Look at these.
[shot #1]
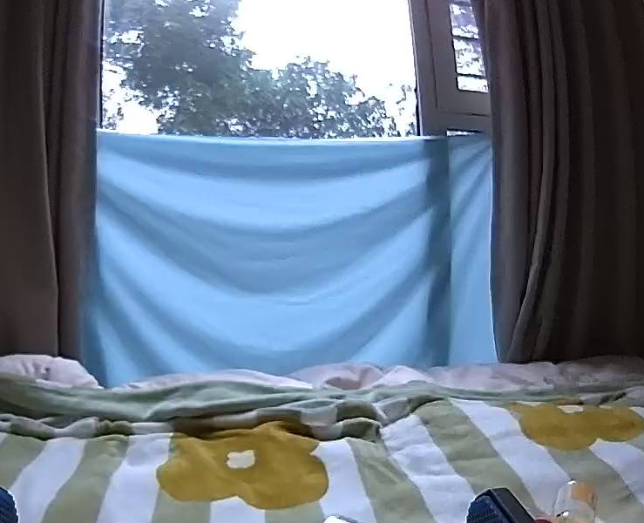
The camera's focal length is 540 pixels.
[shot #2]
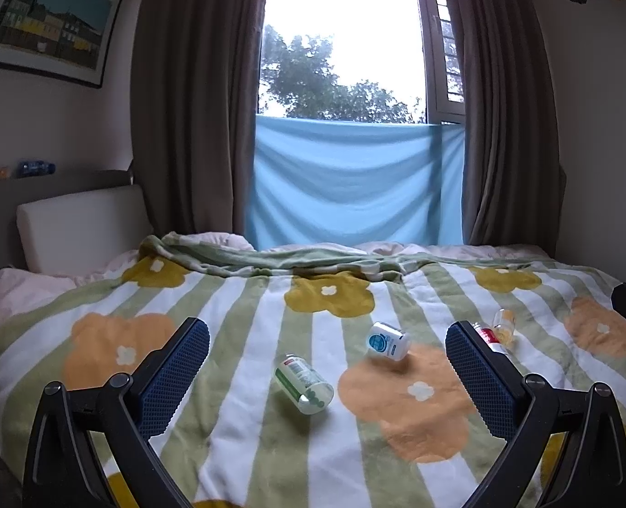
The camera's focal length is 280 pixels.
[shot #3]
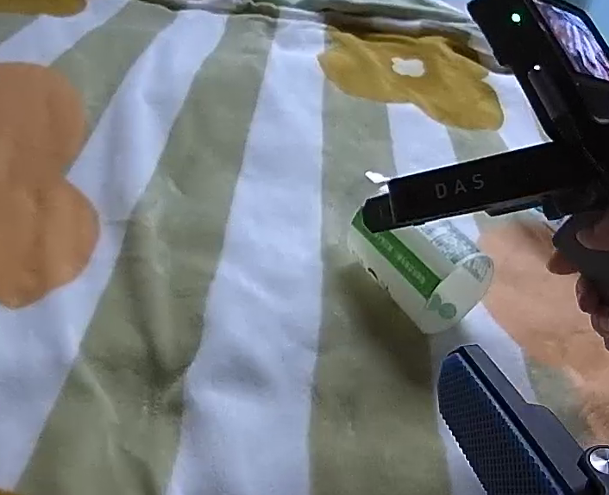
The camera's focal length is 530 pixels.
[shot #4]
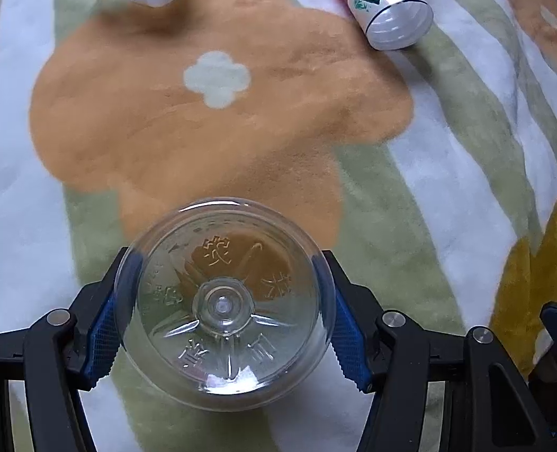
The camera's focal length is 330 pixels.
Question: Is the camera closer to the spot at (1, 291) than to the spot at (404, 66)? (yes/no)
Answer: yes

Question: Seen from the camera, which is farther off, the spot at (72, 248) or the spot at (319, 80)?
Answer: the spot at (319, 80)

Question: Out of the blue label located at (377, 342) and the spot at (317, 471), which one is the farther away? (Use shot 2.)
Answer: the blue label located at (377, 342)

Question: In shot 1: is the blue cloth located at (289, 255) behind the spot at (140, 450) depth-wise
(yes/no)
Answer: yes

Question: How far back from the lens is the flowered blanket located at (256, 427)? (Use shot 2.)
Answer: 35.9 cm

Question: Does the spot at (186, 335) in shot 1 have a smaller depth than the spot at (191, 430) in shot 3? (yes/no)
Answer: no

